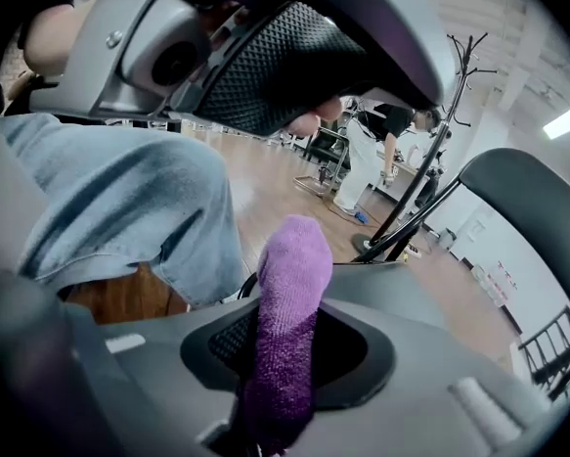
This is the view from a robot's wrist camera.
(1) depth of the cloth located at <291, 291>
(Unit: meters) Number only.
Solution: 0.08
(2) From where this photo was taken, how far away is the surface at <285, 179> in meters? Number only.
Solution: 1.69
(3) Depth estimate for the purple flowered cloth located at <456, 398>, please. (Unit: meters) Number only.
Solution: not in this picture
